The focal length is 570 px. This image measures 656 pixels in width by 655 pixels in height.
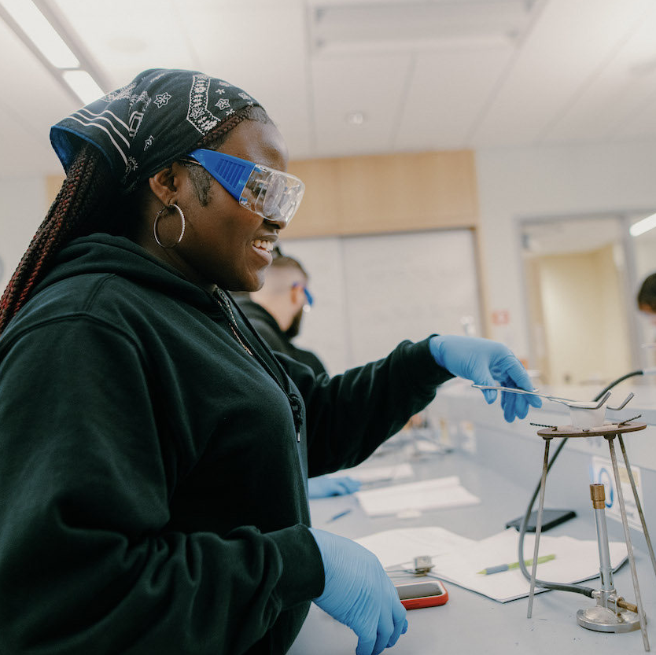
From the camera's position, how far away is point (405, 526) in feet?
4.67

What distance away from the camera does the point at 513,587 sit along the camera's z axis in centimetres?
95

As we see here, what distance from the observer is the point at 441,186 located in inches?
188

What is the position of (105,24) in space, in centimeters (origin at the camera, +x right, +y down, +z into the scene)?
(-108, -147, 276)

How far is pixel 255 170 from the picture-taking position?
2.67 feet

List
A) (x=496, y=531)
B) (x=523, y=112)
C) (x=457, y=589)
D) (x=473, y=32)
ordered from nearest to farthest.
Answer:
(x=457, y=589), (x=496, y=531), (x=473, y=32), (x=523, y=112)

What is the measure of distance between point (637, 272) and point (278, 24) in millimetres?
3669

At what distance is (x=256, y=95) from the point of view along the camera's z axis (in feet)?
12.1

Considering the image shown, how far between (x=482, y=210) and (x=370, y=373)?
407 cm

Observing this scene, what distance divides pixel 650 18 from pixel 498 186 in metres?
1.84

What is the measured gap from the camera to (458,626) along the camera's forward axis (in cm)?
84

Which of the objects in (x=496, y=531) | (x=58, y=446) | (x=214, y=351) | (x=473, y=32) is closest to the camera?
(x=58, y=446)

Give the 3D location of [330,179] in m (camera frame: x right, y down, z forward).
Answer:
(0.02, -1.23, 4.75)

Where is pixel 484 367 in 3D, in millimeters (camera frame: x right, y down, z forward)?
(277, 71, 1024)

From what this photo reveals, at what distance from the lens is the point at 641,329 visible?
4.94 metres

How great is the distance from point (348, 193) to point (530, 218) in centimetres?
155

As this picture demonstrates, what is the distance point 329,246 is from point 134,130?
13.1 ft

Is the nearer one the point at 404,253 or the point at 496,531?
the point at 496,531

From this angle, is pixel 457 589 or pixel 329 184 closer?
pixel 457 589

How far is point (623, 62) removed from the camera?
11.7 feet

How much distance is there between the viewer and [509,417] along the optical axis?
1.06 m

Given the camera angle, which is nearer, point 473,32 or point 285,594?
point 285,594

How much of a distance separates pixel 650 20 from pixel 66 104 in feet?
11.1
